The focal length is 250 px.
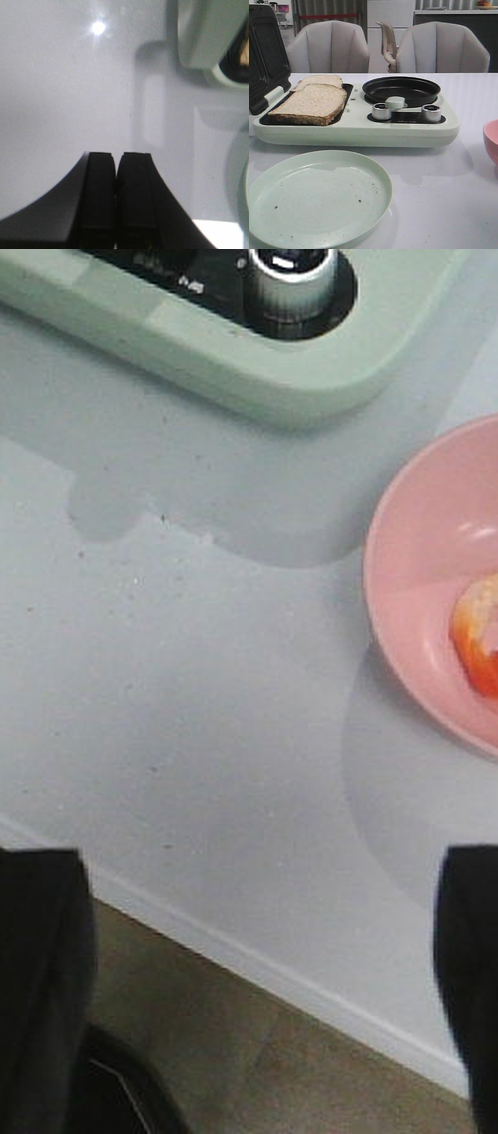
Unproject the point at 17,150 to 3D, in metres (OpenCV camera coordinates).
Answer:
(-0.135, 0.032, 0.320)

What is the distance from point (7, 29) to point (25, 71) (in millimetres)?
66

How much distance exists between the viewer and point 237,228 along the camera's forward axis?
321 millimetres

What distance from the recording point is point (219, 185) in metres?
0.327

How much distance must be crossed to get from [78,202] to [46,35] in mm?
318

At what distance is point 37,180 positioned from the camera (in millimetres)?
316

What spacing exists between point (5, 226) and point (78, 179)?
0.098ft

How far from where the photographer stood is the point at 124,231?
7.3 centimetres

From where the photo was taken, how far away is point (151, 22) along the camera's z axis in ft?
1.162

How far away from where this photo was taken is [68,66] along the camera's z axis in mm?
339

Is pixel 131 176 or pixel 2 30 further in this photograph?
pixel 2 30

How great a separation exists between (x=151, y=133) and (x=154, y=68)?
8.8 cm

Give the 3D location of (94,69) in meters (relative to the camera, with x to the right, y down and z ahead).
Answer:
(-0.040, -0.075, 0.340)

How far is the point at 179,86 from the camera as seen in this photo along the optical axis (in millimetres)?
343

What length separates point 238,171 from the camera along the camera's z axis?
0.330m

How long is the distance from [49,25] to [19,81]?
0.090 metres

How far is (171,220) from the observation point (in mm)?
75

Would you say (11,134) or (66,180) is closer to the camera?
(66,180)

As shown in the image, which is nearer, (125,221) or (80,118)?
(125,221)

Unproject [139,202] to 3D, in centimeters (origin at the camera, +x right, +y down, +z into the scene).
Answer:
(0.5, 2.5, 8.2)

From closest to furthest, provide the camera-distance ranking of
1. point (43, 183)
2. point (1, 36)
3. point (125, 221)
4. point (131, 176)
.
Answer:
point (125, 221), point (131, 176), point (43, 183), point (1, 36)

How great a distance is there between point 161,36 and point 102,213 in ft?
1.040

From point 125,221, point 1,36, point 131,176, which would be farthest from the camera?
point 1,36
